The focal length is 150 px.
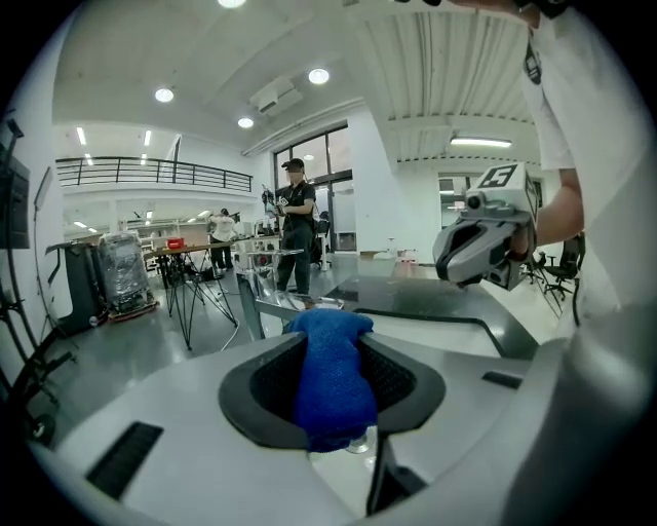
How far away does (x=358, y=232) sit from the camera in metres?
4.35

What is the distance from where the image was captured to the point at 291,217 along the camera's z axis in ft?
5.17

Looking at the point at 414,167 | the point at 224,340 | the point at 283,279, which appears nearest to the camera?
the point at 224,340

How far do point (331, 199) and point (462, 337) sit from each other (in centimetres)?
498.8

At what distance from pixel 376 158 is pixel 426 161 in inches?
52.30

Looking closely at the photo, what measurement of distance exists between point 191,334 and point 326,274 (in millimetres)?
2170

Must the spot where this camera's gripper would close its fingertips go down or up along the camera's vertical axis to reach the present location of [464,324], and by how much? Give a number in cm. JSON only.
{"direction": "down", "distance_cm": 10.0}

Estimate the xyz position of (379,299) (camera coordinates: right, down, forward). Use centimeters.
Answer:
(15.1, 12.1, 43.0)

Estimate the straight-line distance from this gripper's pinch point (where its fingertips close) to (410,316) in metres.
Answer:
0.31

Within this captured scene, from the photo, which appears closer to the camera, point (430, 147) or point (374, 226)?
point (430, 147)

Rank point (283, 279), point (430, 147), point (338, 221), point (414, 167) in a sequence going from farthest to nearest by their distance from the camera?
1. point (338, 221)
2. point (414, 167)
3. point (430, 147)
4. point (283, 279)

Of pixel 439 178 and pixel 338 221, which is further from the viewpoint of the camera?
pixel 338 221

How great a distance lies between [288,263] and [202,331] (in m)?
1.12

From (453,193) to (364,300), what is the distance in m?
4.50

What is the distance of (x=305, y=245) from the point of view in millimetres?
1626

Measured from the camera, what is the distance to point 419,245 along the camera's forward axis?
145.75 inches

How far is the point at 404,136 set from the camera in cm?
227.7

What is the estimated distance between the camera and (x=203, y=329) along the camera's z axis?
1101 millimetres

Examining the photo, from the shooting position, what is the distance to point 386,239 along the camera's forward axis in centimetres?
404.9

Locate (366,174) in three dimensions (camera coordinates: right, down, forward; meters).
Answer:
(1.085, -2.313, 3.898)

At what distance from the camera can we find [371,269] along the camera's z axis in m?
3.00

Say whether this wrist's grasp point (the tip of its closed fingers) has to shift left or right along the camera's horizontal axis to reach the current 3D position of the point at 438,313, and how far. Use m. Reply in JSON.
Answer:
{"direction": "right", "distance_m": 0.260}

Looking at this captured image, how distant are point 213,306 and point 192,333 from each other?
1.858 feet

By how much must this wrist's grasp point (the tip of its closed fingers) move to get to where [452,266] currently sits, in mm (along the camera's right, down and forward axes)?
(115, -45, 19)

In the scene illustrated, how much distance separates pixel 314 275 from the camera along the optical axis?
2.75m

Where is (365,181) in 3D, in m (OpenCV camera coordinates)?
(1.060, -2.121, 3.962)

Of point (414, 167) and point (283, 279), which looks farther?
point (414, 167)
